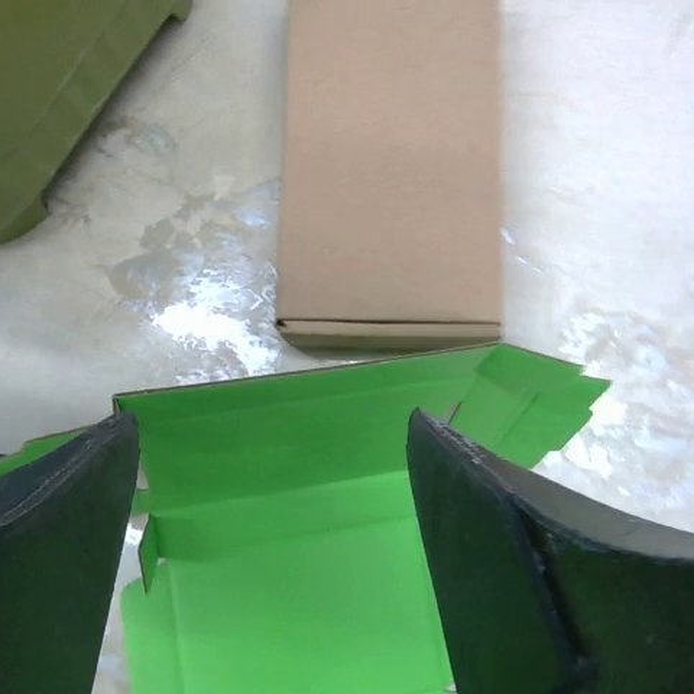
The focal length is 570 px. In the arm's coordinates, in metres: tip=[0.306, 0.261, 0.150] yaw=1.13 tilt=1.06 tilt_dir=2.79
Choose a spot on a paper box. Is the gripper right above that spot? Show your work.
Paper box: pixel (288, 584)
Where the gripper would land: (294, 432)
Gap right in the image ≈ -0.013 m
Gap up in the image ≈ -0.065 m
Image right, in the arm's axes = (cos(yaw), sin(yaw)) = (cos(1.13), sin(1.13)) = (0.427, 0.904)
Image up, in the arm's axes = (-sin(yaw), cos(yaw)) = (-0.904, 0.427)
Move = gap right × image right + gap up × image up = -0.013 × (0.427, 0.904) + (-0.065) × (-0.904, 0.427) = (0.053, -0.040) m
New position = tip + move = (0.306, 0.261) + (0.053, -0.040) = (0.359, 0.221) m
Distance to move = √(0.053² + (-0.040)²) = 0.066 m
Lined up (within 0.02 m)? 0.066 ≥ 0.02, so no
